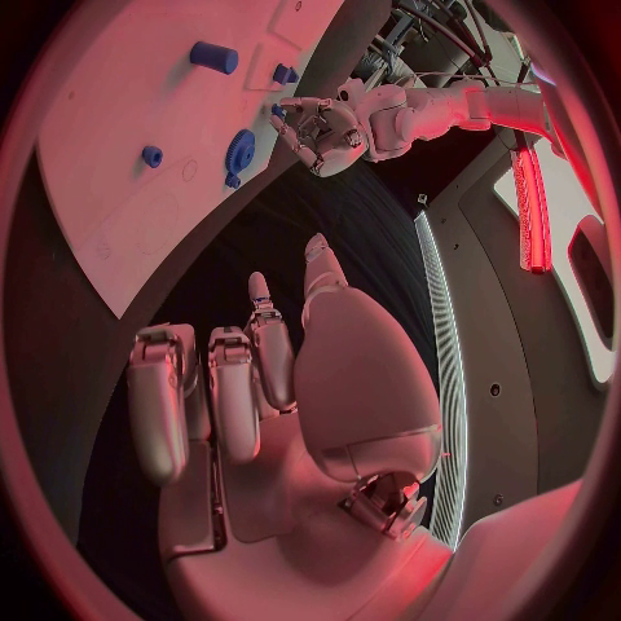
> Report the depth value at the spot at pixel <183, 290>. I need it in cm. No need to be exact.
28
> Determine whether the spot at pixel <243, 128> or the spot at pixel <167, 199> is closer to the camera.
spot at pixel <167, 199>
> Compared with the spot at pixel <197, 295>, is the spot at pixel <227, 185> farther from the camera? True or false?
False.
